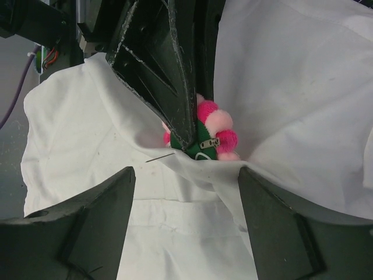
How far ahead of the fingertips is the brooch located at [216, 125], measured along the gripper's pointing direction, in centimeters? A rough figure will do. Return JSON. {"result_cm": 2}
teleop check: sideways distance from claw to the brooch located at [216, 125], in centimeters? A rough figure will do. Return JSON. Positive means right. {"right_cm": 2}
